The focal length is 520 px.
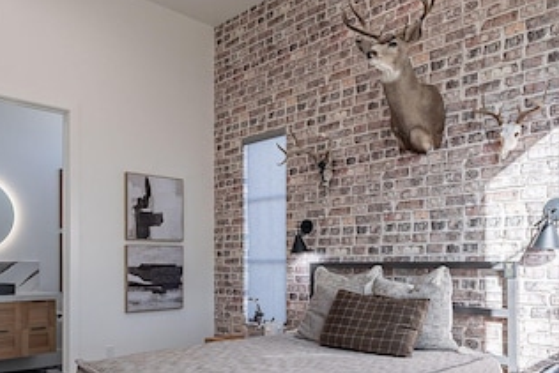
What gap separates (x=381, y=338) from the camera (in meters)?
2.93

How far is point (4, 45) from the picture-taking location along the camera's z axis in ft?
13.3

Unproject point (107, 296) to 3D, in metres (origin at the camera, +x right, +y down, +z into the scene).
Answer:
(-1.52, 0.97, 4.43)

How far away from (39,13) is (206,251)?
252 cm

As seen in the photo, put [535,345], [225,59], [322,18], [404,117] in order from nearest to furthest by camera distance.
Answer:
[535,345], [404,117], [322,18], [225,59]

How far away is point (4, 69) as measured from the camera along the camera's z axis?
4025 mm

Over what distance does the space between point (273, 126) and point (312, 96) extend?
495 mm

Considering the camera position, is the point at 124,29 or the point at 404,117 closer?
the point at 404,117

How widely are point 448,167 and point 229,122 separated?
2453 millimetres

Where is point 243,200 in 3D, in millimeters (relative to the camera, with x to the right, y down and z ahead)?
(-357, 157, 5050)

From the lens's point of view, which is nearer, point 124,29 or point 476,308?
point 476,308

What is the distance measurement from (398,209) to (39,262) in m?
4.28

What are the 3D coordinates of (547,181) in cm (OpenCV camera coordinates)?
(154, -1, 312)

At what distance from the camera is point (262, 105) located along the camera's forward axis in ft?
16.3

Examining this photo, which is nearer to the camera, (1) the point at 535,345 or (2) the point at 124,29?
(1) the point at 535,345

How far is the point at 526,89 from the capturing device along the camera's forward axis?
3.27 meters

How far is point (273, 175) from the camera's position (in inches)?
190

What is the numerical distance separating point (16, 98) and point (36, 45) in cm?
48

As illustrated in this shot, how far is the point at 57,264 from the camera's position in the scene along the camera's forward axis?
6.02 m

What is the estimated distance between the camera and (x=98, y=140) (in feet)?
14.9

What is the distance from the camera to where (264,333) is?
447 centimetres

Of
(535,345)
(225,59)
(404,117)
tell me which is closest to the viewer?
(535,345)

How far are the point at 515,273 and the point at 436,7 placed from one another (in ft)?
6.17
